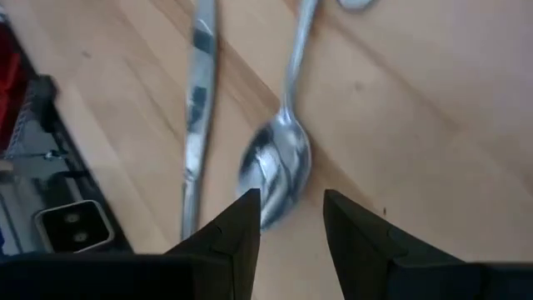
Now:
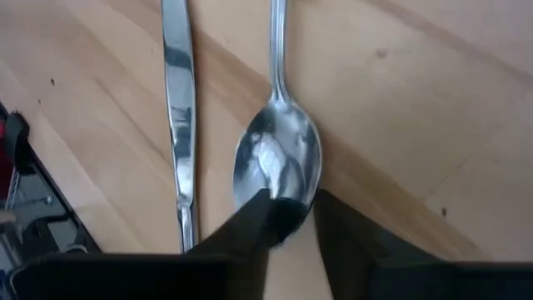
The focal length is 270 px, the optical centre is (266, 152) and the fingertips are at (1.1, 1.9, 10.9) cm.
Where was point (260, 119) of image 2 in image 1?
[267, 129]
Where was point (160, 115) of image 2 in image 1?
[180, 104]
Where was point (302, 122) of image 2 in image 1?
[300, 139]
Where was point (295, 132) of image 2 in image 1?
[292, 146]
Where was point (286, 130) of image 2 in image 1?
[285, 143]
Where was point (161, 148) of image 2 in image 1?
[177, 131]
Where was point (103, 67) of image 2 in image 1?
[135, 51]
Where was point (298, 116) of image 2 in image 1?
[298, 134]
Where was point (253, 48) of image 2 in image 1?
[270, 68]
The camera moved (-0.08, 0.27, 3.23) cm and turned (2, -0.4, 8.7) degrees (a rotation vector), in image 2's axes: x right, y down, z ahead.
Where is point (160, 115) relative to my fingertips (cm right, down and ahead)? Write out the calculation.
Same point in image 1: (180, 104)
Lens distortion: small
Corrected for the turn = (180, 104) rotated by (-2, 0.4, -8.7) degrees = (177, 127)
Disparity in x = 177 - 160 = 17 px
Pixels from centre = 177 - 266 = -89 px
Depth = (focal length * move right - pixels from centre * move ahead) / disparity = (270 * (-0.08) - (-89) * 3.23) / 17 = (-21.6 - (-287.47)) / 17 = 265.87 / 17 = 15.6 cm
Right of the camera = (x - centre x) * depth / focal length = (160 - 266) * 15.6 / 270 = -6.1 cm
Down from the camera = (y - centre y) * depth / focal length = (115 - 152) * 15.6 / 270 = -2.1 cm
Offset = (right, down, depth) - fingertips = (-6.1, -2.1, 15.6) - (1.1, 1.9, 10.9) = (-7.2, -4.0, 4.7) cm
Is that point where the fingertips would close? no
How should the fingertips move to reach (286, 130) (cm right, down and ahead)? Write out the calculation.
Same point in image 1: (285, 143)
Lens distortion: small, but there's too little parallax to triangulate reliably
Depth ≈ 10.3 cm
Right of the camera = (x - centre x) * depth / focal length = (286 - 266) * 10.3 / 270 = 0.8 cm
Down from the camera = (y - centre y) * depth / focal length = (130 - 152) * 10.3 / 270 = -0.8 cm
Offset = (right, down, depth) - fingertips = (0.8, -0.8, 10.3) - (1.1, 1.9, 10.9) = (-0.3, -2.7, -0.6) cm
Is that point where the fingertips would close? no
